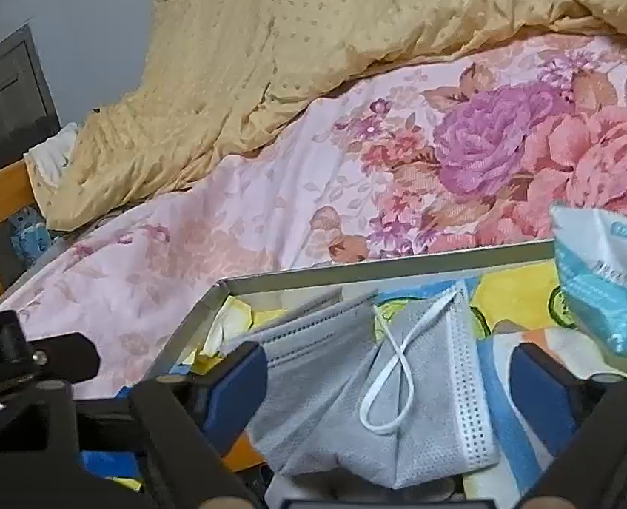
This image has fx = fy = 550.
**How far back from the lens is the spot at [626, 299]? [centimetres]**
17.1

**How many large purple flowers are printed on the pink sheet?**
There is one large purple flower.

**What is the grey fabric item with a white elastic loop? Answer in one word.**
Mask

**I want to know how far the grey face mask at [382, 402] is from the camera. [centimetres]**
19.8

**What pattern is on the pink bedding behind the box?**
A floral print

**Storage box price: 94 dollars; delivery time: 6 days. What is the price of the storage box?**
The storage box costs 94 dollars.

